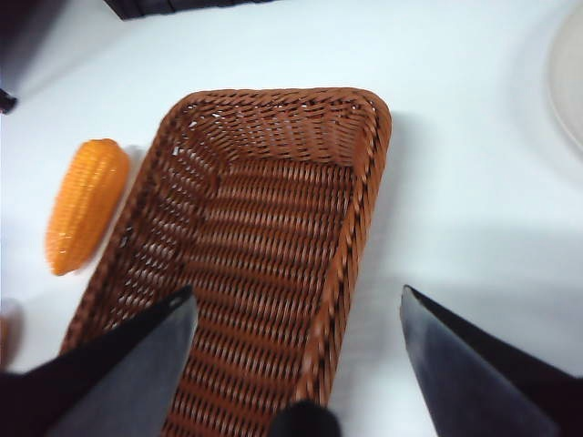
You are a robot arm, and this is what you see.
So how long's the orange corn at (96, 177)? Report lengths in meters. Roughly 0.139 meters
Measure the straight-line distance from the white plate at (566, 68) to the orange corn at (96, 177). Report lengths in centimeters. Roughly 40.4 centimeters
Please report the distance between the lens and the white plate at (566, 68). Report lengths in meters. Roughly 0.301 meters
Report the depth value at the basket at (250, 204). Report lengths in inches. Roughly 14.3 inches
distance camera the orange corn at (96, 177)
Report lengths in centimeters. Roughly 39.1 centimeters
